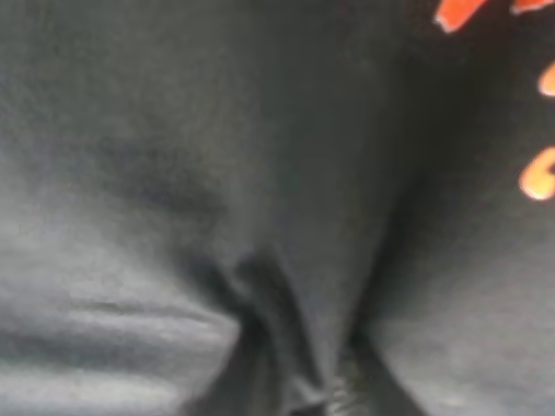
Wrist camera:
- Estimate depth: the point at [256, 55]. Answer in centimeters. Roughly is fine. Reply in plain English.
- Looking through the camera, the point at [256, 55] is about 9 centimeters away.
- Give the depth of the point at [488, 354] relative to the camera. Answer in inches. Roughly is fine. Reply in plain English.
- Seen from the camera, the point at [488, 354] lies at a depth of 5 inches.
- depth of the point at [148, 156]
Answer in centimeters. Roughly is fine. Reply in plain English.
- The camera is separated from the point at [148, 156] by 10 centimeters.
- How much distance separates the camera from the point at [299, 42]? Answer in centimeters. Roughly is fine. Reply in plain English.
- The camera sees the point at [299, 42] at a depth of 9 centimeters.
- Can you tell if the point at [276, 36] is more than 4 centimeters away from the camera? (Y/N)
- Y
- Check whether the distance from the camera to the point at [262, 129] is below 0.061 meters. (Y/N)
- N
